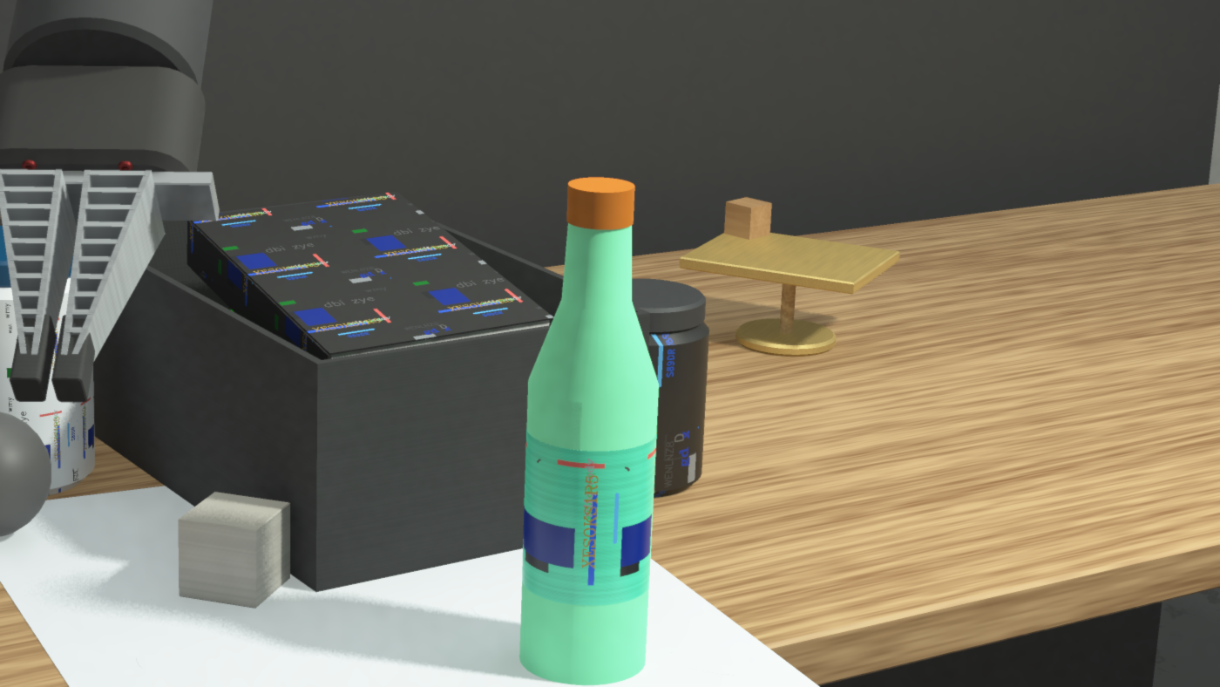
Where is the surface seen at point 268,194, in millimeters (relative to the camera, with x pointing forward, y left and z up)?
(1803, 248, 108)

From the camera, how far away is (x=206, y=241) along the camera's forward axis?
138.3 centimetres

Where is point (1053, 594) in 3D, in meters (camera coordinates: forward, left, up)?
(1.304, -0.234, -0.132)

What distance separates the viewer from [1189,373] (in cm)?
167.0

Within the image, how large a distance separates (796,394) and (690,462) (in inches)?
8.28

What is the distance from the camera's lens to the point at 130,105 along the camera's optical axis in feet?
2.91

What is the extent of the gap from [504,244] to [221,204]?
0.802 ft

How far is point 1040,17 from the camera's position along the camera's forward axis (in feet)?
7.11

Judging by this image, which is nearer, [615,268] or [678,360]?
[615,268]

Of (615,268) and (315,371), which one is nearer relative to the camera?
(615,268)

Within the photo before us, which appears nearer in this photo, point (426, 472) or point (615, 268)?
point (615, 268)

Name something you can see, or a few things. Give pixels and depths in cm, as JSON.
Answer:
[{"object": "cube", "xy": [233, 549], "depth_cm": 121.5}, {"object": "block", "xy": [748, 218], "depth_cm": 171.4}]

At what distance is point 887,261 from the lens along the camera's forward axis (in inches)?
66.15

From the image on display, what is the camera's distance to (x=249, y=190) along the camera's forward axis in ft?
5.88

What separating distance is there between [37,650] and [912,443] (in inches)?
22.62

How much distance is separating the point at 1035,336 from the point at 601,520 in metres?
0.69

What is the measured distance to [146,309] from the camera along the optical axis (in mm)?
1370

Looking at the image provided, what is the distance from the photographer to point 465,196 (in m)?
1.90
